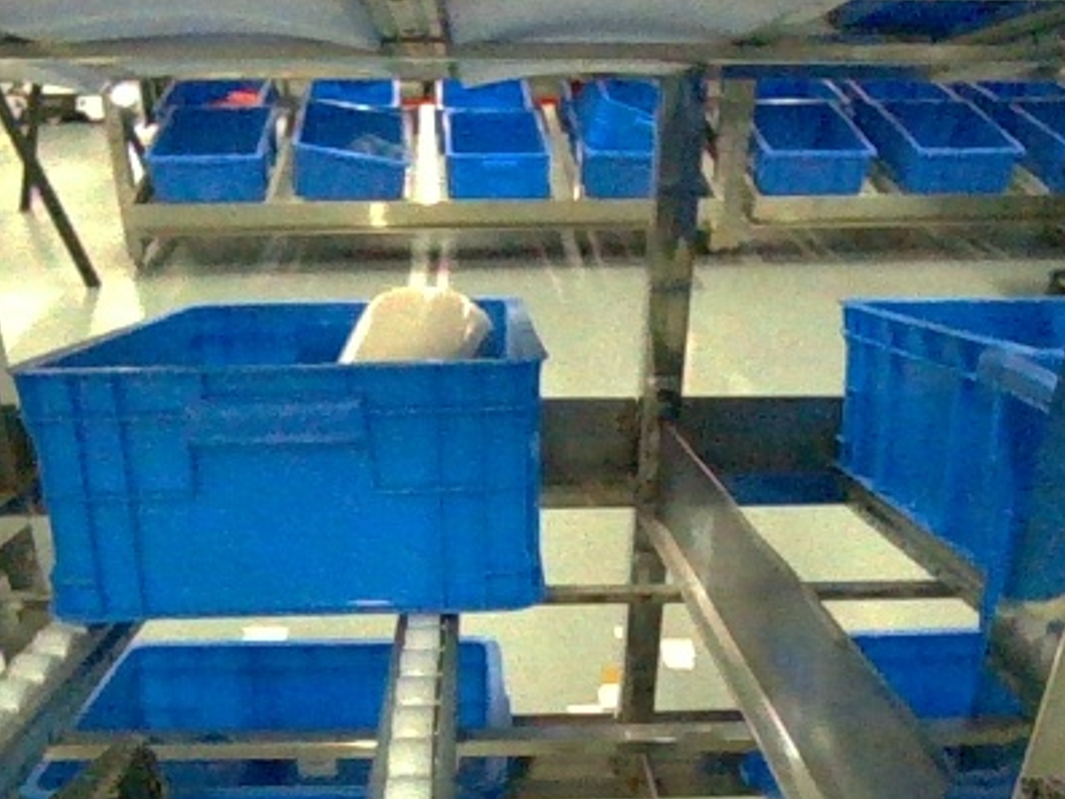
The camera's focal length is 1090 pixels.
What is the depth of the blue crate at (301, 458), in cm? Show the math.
True size ~ 29.7 cm
Opposite edges: (41, 467), (537, 451)
Apparent size = sqrt((537 - 41)**2 + (467 - 451)**2) = 496 px
Distance = focal length * true size / apparent size = 1090 * 29.7 / 496 = 65.3 cm
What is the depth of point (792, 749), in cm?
60.3
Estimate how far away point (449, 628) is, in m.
0.734
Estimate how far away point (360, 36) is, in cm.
61.0
